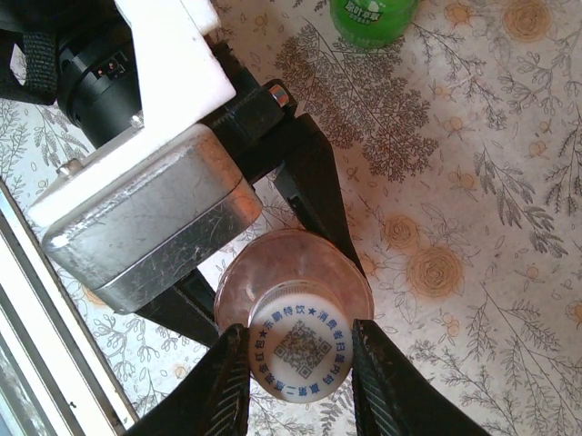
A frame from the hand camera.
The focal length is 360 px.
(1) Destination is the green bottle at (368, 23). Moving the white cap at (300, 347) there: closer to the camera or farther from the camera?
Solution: farther
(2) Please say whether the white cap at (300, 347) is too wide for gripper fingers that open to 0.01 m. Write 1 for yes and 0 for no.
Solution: 1
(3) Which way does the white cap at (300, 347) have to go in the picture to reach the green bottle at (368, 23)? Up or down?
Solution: up
